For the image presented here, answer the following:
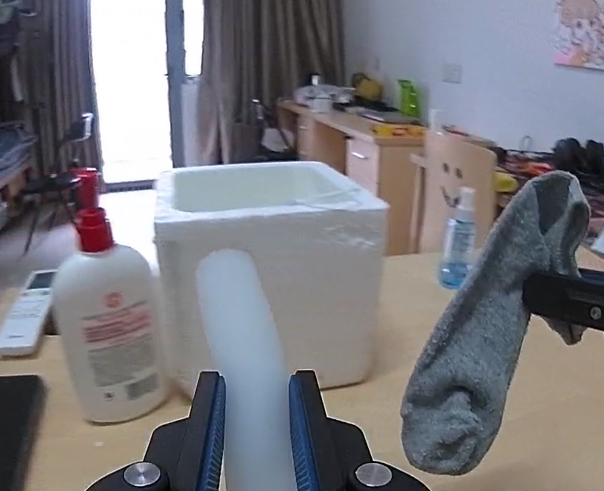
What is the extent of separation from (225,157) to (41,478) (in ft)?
11.233

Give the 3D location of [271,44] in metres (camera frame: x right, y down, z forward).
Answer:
(-0.217, -1.594, 3.448)

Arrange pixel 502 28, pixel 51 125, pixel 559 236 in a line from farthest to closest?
pixel 51 125 → pixel 502 28 → pixel 559 236

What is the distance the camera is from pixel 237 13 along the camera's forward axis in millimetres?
3288

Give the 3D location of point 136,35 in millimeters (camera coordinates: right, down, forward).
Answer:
(-1304, -1725, 3349)

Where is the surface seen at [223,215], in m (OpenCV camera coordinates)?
(-0.054, -0.021, 0.315)

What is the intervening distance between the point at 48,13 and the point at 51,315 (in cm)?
347.2

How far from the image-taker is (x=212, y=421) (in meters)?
0.098

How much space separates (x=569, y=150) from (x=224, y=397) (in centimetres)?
141.9

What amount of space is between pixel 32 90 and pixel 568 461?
3.652 metres

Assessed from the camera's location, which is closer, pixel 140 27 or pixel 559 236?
pixel 559 236

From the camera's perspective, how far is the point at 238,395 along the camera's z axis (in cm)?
12.0

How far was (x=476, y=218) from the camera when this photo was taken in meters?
1.109

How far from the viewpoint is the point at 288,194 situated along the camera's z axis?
1.585ft

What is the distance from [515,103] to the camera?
1.708 meters

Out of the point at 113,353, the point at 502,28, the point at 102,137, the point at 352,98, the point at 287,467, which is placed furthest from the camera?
the point at 102,137

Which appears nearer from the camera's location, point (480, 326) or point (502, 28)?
point (480, 326)

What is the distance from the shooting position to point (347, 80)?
360.8 cm

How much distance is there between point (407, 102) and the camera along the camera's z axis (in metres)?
2.516

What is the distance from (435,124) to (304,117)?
110.8 cm

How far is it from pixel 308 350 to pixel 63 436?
0.212 meters

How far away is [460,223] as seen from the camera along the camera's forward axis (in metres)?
0.559

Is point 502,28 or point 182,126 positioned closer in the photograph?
point 502,28
